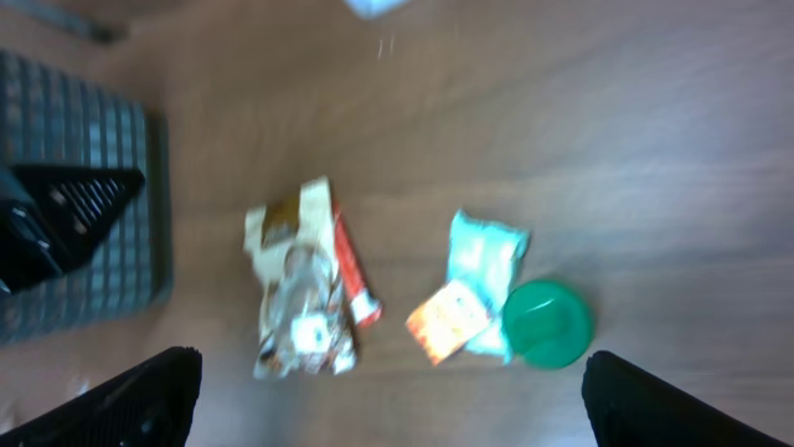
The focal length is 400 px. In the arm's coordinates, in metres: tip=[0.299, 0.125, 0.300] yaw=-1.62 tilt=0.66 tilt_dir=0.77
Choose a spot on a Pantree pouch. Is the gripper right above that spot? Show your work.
Pantree pouch: at (489, 243)
Going straight down, the gripper lands at: (563, 261)
Gap right in the image ≈ -0.062 m
Gap up in the image ≈ 0.015 m
Image right, in the arm's axes = (cos(yaw), sin(yaw)) = (cos(-1.62), sin(-1.62)) = (-0.049, -0.999)
Image up, in the arm's axes = (-sin(yaw), cos(yaw)) = (0.999, -0.049)
Move = gap right × image right + gap up × image up = -0.062 × (-0.049, -0.999) + 0.015 × (0.999, -0.049) = (0.018, 0.061) m
New position = tip + move = (0.299, 0.125) + (0.018, 0.061) = (0.317, 0.186) m
Distance to move = √(0.018² + 0.061²) = 0.064 m
Lined up (within 0.02 m)? 0.064 ≥ 0.02, so no
